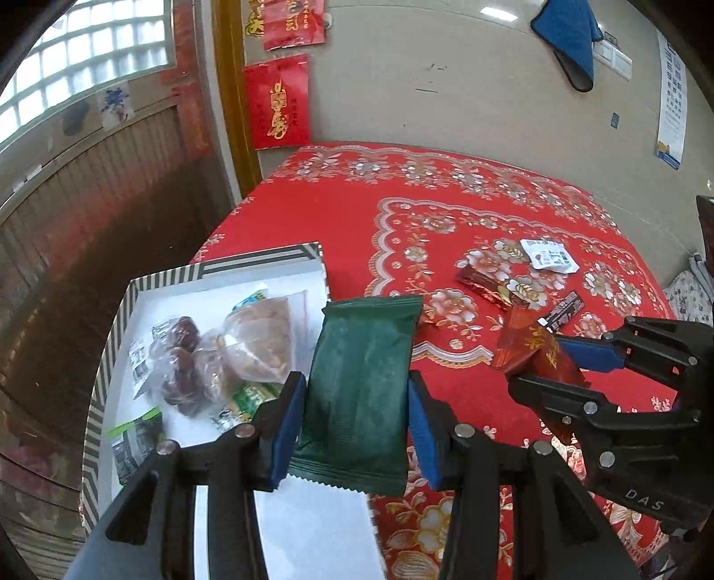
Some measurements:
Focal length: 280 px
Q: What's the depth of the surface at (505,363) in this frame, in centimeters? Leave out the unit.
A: 11.4
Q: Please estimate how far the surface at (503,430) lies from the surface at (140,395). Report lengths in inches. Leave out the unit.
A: 12.2
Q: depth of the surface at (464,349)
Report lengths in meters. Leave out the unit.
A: 0.223
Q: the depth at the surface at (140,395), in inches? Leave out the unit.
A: 7.2
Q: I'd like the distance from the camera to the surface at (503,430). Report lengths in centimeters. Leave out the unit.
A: 17.4
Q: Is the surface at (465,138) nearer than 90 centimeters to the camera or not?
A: yes
